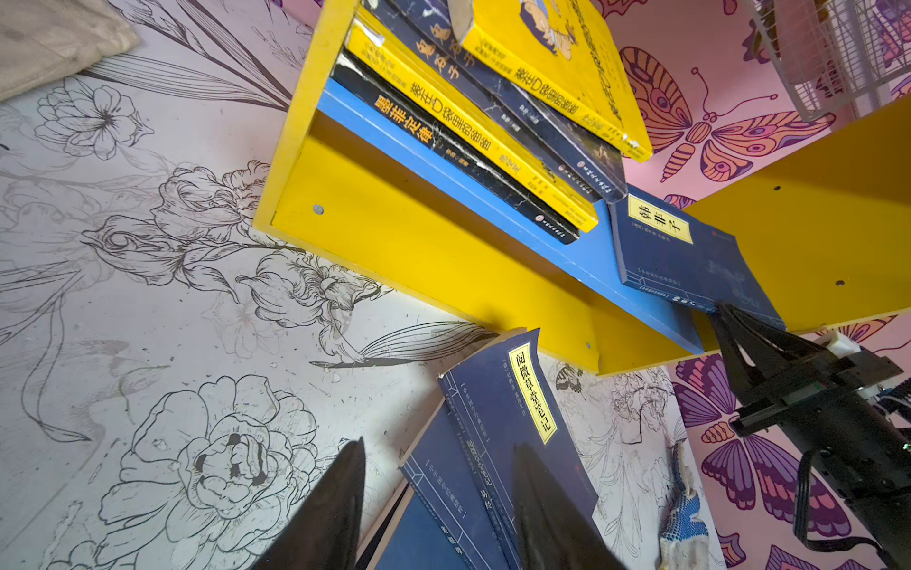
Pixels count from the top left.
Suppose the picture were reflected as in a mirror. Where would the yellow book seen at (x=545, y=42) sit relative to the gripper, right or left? Left
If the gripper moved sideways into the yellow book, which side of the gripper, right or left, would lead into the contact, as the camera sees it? Right
